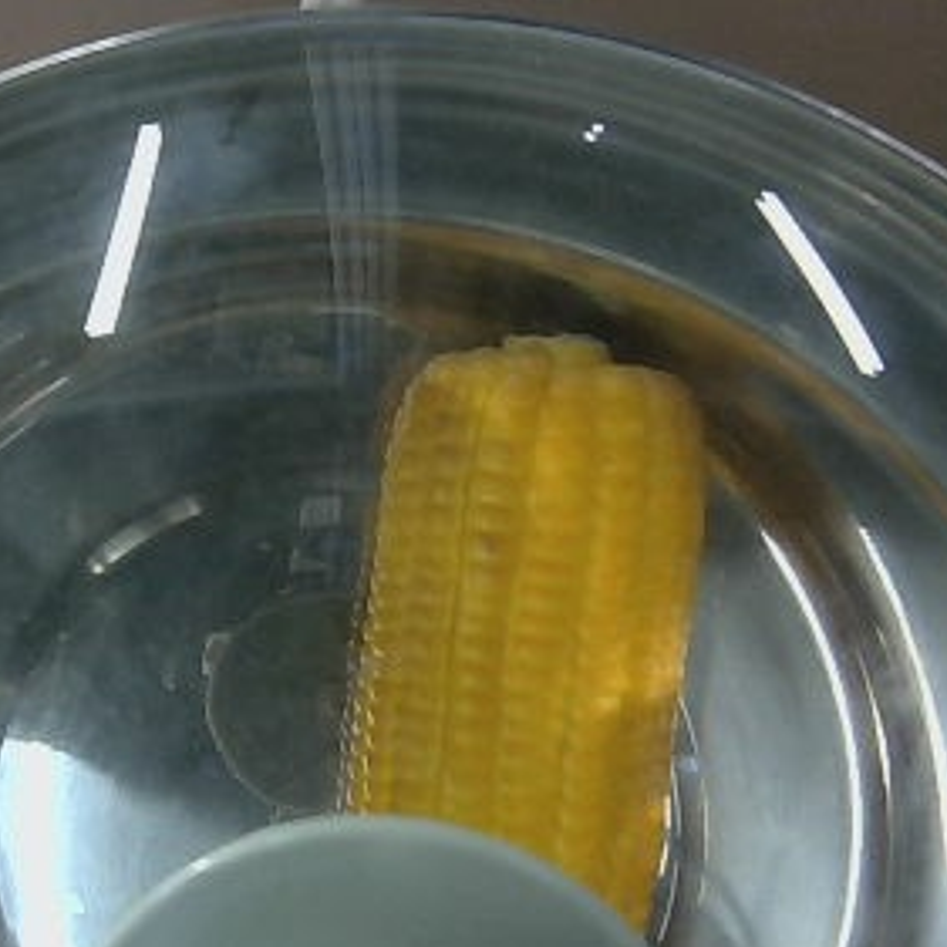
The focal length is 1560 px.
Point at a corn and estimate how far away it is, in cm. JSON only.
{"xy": [544, 480], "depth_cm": 22.5}
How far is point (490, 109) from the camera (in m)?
0.195
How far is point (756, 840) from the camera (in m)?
0.264
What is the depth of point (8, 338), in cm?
21.7
